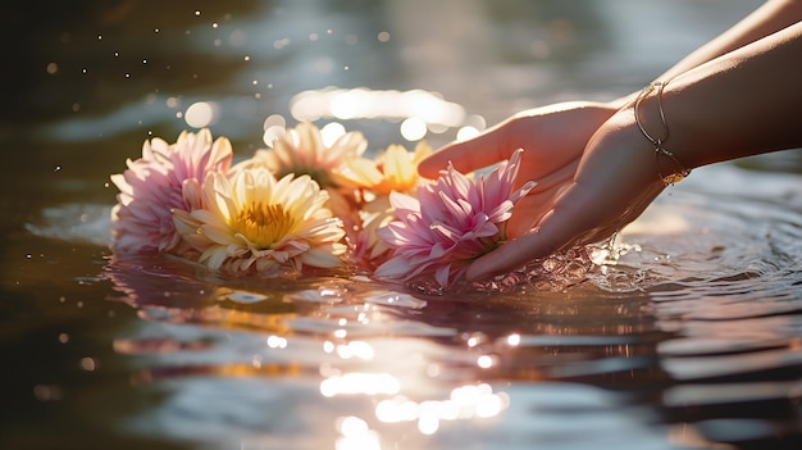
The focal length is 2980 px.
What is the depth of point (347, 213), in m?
1.705
